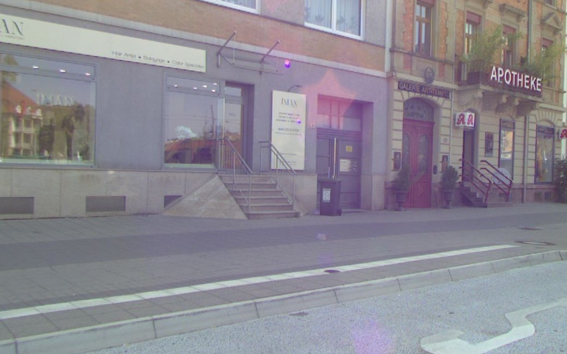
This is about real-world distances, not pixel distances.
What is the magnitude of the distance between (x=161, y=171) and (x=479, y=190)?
1267cm

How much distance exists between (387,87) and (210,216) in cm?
857

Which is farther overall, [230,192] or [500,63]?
[500,63]

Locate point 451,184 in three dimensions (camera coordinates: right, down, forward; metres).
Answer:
(6.31, 0.26, 20.10)

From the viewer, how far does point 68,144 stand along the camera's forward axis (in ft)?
47.1

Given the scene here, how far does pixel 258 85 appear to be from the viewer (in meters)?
15.5

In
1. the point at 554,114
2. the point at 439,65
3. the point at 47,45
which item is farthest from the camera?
the point at 554,114

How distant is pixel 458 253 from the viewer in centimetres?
787

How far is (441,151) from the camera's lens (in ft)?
66.6

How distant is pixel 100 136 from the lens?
42.1 ft

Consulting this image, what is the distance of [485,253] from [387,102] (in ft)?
37.3

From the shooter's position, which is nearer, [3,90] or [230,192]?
[230,192]

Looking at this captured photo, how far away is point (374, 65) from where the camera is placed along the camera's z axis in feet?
59.8

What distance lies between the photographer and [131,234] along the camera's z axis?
982 cm

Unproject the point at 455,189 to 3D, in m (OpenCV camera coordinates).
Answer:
(6.45, 0.45, 20.14)

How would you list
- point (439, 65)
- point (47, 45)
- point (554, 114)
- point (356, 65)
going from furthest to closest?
1. point (554, 114)
2. point (439, 65)
3. point (356, 65)
4. point (47, 45)

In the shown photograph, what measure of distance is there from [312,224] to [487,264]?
528cm

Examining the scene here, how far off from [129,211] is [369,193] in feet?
27.9

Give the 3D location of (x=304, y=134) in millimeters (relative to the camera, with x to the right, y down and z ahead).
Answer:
(654, -1235, 16408)

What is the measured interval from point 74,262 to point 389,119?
44.1ft

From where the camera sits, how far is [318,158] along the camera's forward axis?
1757cm

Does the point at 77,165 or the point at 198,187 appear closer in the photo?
the point at 77,165

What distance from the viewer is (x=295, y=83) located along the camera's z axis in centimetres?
1620
